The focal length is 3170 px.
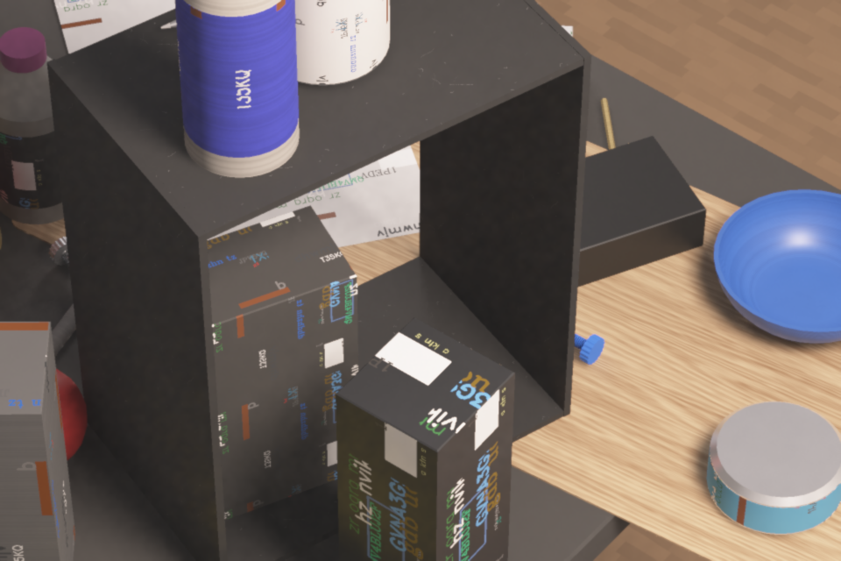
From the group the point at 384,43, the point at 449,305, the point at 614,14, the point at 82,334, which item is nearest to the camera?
the point at 384,43

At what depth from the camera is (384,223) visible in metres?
2.127

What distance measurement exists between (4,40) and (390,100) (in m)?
0.385

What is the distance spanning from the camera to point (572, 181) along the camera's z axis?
1.863 m

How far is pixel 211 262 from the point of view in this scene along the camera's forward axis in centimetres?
185.0

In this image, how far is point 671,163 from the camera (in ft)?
6.946

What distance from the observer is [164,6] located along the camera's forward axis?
227.6 centimetres

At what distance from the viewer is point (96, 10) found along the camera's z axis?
2273mm

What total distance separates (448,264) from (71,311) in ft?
0.810

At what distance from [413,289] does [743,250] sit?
0.219 meters

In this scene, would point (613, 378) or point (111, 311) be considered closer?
point (111, 311)

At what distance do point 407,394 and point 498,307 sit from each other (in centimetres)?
27.4

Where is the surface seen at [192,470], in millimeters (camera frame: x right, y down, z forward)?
(-134, 111, 1863)

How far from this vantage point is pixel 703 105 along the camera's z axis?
341.1 centimetres

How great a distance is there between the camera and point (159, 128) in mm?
1746

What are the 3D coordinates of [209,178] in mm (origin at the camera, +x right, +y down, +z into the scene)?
(-114, -55, 1720)

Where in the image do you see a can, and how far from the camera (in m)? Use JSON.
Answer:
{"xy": [775, 467], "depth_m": 1.937}

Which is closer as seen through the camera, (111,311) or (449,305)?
(111,311)
